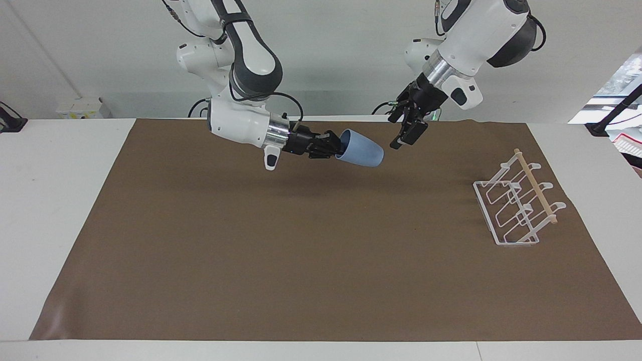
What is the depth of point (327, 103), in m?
1.968
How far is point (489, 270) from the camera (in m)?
0.894
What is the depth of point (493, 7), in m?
0.484
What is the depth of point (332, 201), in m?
1.024
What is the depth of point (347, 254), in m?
0.918
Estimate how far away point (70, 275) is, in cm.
86.3
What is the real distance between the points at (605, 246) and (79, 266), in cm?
156.4
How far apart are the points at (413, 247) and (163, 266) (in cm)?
73.7
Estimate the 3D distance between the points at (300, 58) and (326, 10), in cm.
29.2
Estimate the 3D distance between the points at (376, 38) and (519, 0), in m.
1.243
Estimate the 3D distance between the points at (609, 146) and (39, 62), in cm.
273.4
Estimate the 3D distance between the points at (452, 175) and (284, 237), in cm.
62.2
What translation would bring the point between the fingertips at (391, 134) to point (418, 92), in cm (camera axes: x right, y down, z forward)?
2.7, -6.5, -12.0
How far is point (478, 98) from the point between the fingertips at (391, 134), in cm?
20.7
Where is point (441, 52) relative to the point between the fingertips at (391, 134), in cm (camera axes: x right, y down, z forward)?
5.3, -12.5, -17.1
